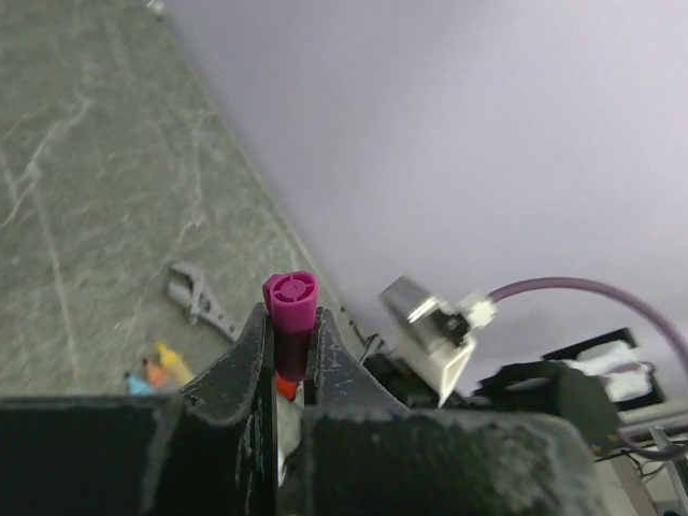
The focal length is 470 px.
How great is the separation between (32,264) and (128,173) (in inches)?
7.23

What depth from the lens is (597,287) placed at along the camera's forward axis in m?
0.709

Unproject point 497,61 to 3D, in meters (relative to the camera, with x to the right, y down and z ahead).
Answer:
(0.215, -0.277, 0.665)

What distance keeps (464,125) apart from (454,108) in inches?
1.19

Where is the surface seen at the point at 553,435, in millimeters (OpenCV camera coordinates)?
(15, 13, 34)

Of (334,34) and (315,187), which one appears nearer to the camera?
(334,34)

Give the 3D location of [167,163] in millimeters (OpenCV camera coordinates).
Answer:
(-241, -128, 618)

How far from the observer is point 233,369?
9.1 centimetres

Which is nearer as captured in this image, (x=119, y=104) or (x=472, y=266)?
(x=119, y=104)

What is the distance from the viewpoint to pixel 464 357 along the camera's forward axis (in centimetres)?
30.5

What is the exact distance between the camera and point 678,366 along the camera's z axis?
717 mm

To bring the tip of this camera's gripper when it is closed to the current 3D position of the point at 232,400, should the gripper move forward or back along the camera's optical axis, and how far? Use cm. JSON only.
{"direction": "back", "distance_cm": 7.4}

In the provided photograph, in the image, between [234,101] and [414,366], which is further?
[234,101]

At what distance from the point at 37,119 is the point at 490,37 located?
587mm

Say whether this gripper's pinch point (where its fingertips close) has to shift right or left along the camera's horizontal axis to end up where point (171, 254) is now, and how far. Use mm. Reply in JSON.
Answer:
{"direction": "left", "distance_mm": 196}

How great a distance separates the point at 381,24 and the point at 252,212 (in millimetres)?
346

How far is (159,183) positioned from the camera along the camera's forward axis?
593 mm

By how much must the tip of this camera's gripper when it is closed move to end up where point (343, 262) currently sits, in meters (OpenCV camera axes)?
(0.012, -0.010, 0.703)

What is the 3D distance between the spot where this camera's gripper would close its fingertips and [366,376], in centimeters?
6.3

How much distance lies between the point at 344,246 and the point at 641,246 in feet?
1.492

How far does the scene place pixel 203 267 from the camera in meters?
0.589

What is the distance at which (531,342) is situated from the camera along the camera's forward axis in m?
0.780

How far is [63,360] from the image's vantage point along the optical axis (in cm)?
39.7

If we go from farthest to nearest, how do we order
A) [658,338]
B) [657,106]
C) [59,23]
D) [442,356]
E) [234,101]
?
[234,101]
[658,338]
[657,106]
[59,23]
[442,356]

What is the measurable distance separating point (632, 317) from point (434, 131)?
0.409m

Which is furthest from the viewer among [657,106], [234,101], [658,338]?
[234,101]

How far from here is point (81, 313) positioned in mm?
430
